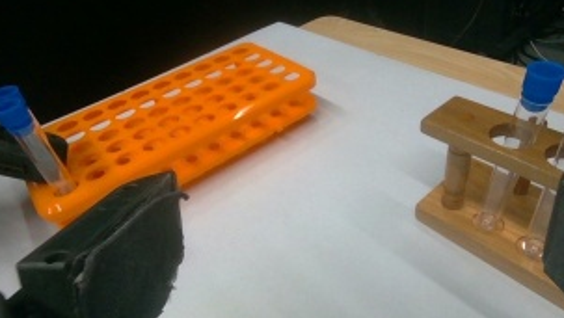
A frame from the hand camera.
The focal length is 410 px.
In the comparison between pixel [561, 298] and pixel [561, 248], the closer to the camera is pixel [561, 248].
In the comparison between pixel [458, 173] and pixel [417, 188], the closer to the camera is pixel [458, 173].
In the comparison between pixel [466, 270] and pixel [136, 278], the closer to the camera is pixel [136, 278].
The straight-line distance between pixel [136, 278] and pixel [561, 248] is 8.3 cm.
